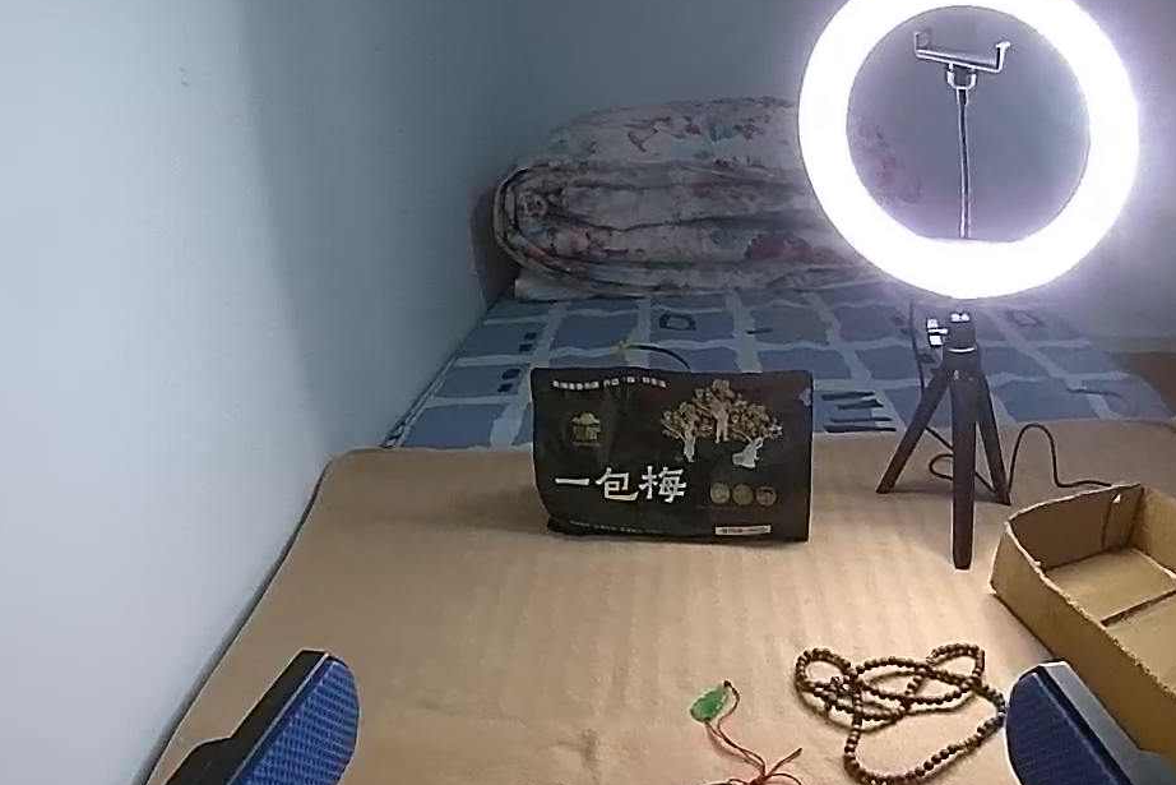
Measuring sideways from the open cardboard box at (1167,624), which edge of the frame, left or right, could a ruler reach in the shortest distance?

Right.

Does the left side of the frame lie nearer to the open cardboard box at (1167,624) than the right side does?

No.

